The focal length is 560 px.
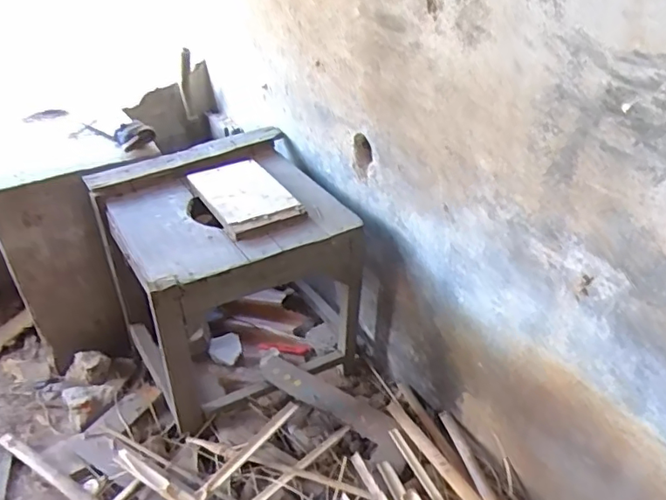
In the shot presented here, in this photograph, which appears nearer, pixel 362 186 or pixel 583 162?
pixel 583 162

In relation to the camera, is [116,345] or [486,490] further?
[116,345]

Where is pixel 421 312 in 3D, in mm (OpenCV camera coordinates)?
(195, 138, 1233)

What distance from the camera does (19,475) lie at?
1.118 meters

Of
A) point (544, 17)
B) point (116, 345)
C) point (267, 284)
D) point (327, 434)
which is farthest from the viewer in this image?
point (116, 345)

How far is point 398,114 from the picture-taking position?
41.58 inches

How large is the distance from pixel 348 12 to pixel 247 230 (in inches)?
17.97

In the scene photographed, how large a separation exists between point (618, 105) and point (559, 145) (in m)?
0.105

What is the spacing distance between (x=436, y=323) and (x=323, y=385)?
29.3 cm

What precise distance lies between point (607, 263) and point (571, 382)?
0.257 meters

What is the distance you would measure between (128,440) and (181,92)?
100.5cm

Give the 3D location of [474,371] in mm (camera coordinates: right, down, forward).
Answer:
(289, 248, 1135)

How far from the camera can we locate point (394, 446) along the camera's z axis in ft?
3.815

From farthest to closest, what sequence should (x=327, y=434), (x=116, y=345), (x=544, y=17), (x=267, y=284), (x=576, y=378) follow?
(x=116, y=345)
(x=327, y=434)
(x=267, y=284)
(x=576, y=378)
(x=544, y=17)

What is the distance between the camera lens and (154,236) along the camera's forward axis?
3.695 feet

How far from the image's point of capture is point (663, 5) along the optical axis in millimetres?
574

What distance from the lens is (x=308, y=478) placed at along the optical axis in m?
1.090

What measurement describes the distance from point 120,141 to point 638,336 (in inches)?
44.83

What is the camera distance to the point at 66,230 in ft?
4.061

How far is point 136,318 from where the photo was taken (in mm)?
1343

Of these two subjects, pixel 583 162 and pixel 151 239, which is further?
pixel 151 239

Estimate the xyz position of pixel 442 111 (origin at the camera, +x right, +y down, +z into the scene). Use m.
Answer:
(0.180, -0.227, 0.917)

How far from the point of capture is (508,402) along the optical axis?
1.022m
